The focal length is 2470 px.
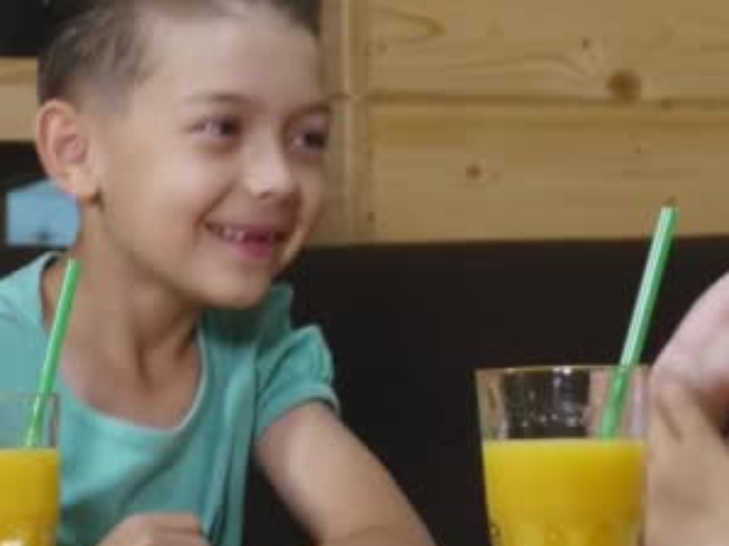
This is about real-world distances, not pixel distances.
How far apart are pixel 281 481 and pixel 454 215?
23.2 inches

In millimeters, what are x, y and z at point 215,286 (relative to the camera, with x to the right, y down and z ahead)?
(-113, 10, 1880)

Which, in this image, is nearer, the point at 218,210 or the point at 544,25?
the point at 218,210

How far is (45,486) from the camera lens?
1.36 m

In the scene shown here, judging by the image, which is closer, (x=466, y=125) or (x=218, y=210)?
(x=218, y=210)

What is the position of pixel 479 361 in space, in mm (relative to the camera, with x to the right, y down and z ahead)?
(103, 80, 2226)

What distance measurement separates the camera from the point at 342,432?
1983 millimetres

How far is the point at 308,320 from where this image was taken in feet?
7.30

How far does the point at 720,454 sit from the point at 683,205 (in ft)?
3.78

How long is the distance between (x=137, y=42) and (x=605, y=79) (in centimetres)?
77

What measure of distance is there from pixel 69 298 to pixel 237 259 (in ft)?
1.21

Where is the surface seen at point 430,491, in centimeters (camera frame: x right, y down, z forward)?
(6, 19, 219)

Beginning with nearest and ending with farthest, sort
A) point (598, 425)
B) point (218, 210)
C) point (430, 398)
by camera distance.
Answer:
point (598, 425)
point (218, 210)
point (430, 398)

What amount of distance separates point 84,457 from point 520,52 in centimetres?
82

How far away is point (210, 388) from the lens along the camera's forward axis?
199cm

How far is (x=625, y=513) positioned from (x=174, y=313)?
2.46ft

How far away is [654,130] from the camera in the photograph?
2579 millimetres

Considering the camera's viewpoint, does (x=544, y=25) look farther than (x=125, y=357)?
Yes

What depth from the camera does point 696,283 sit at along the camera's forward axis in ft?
7.36

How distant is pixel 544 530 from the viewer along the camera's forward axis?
128cm

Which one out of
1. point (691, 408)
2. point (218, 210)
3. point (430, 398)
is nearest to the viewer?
point (691, 408)

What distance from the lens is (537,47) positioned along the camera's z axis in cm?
254

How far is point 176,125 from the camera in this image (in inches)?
74.0
